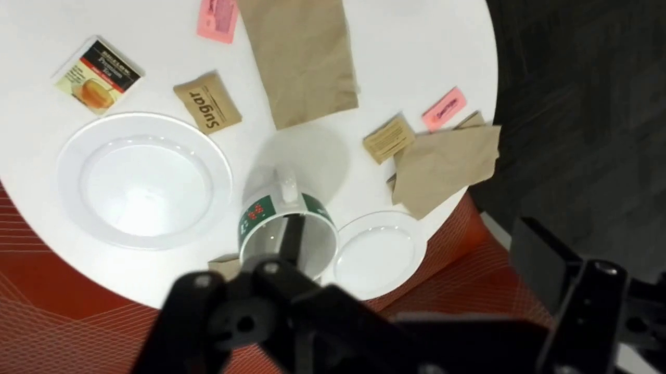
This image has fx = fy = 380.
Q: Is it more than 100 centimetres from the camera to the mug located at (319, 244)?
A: No
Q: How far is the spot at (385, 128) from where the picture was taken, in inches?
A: 19.5 inches
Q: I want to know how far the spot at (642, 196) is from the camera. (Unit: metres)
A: 2.028 metres
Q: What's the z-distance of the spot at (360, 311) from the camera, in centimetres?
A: 8.9 centimetres
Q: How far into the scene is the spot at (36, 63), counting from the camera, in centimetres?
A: 35.6 centimetres
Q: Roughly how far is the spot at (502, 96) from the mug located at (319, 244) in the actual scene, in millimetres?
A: 1212 millimetres
